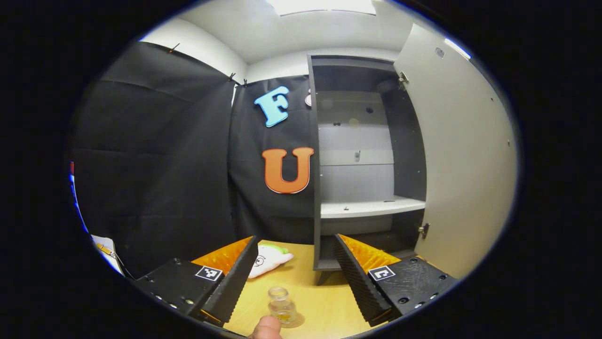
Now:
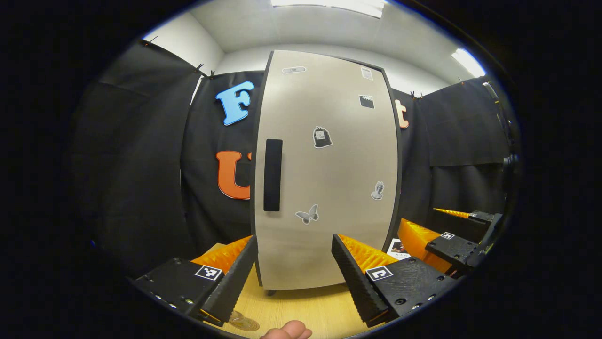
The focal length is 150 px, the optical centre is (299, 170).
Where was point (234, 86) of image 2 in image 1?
[270, 92]
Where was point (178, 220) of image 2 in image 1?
[223, 218]
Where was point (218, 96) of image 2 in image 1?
[256, 101]
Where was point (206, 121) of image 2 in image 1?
[248, 125]
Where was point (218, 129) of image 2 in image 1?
[261, 131]
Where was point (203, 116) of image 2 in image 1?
[245, 120]
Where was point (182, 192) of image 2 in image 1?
[227, 190]
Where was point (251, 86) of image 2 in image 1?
[286, 91]
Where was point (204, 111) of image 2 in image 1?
[245, 116]
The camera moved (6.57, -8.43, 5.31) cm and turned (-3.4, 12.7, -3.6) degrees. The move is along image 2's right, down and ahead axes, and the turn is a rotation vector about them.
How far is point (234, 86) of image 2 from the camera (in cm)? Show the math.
Same point in image 1: (270, 92)
Lens distortion: too large to triangulate
Depth ≈ 79.3 cm
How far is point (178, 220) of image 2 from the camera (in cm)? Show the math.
Same point in image 1: (223, 218)
Lens distortion: too large to triangulate
Depth ≈ 62.9 cm
